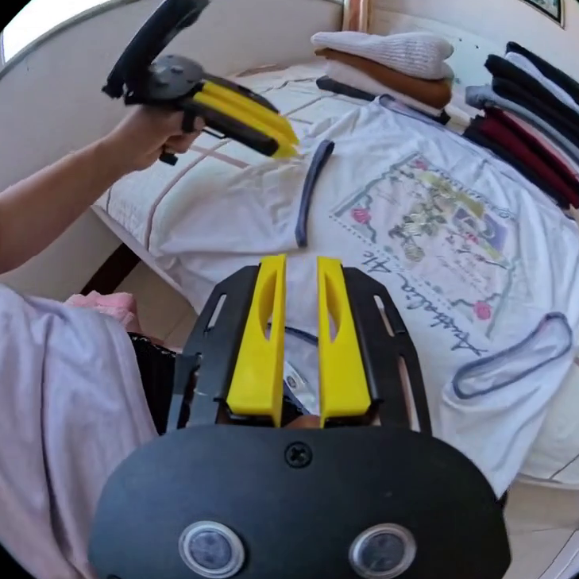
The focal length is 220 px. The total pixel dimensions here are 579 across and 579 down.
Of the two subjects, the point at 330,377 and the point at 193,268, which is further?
the point at 193,268

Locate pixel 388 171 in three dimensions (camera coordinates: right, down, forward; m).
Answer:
(0.141, -0.170, 0.275)

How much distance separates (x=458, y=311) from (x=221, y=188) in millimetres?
325

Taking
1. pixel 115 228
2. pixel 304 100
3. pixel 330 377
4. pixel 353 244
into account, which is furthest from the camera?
pixel 304 100

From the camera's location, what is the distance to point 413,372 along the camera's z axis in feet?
0.22

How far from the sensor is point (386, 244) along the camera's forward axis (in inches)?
8.79

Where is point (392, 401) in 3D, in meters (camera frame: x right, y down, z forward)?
(0.031, 0.034, 0.059)

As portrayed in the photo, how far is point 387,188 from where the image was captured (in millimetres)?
259

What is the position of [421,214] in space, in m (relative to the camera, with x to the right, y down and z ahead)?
(0.162, -0.093, 0.236)

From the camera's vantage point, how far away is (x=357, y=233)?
0.760ft

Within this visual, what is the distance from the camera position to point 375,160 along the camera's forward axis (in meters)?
0.29

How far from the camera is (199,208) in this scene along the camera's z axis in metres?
0.28

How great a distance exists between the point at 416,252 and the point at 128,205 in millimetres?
452

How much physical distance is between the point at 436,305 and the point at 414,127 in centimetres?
44.3

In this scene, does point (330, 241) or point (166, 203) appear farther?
point (166, 203)

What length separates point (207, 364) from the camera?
0.07 metres

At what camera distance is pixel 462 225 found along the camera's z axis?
0.739ft

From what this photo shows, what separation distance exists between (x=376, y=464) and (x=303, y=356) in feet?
0.60

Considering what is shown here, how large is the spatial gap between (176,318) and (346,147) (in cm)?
91.1

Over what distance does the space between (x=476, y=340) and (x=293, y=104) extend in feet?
1.97

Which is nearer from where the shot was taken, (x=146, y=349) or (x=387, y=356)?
(x=387, y=356)

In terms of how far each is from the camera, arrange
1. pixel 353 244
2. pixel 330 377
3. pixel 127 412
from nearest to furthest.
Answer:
pixel 330 377, pixel 127 412, pixel 353 244

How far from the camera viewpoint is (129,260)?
1.00 meters
